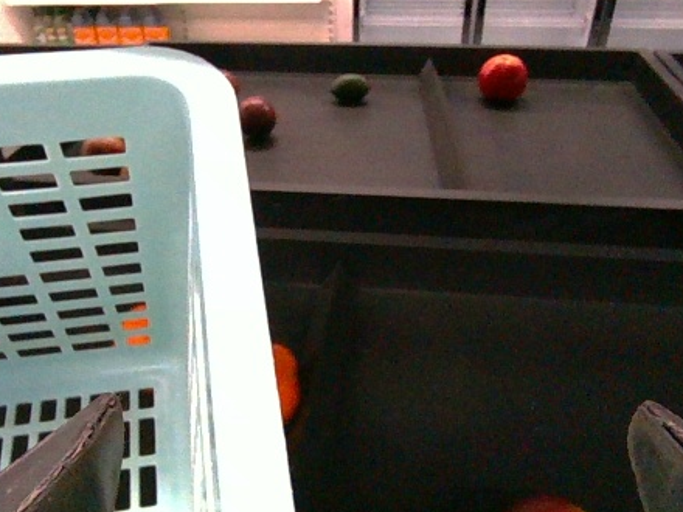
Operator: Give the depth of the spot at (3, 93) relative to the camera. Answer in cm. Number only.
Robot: 22.9
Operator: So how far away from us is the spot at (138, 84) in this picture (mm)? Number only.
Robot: 236
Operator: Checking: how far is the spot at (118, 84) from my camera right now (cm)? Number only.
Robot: 23.5
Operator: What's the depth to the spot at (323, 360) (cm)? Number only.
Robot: 59.1
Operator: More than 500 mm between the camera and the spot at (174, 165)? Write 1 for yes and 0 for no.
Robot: 0
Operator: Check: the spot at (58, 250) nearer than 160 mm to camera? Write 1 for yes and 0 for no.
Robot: 0
